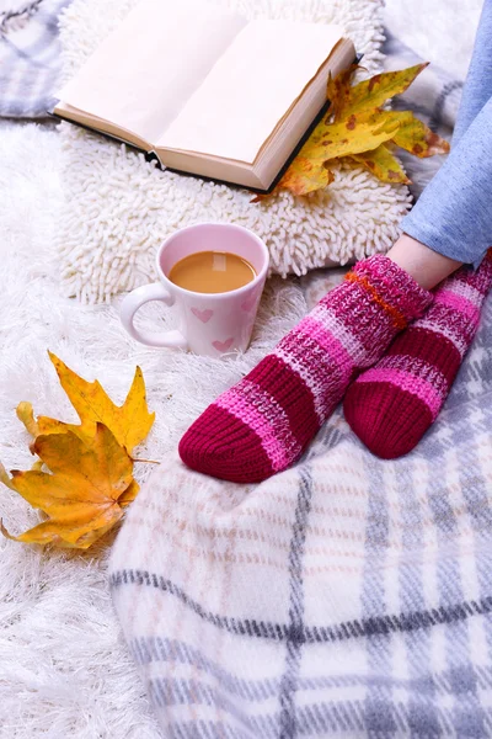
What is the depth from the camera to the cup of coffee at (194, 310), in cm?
65.6
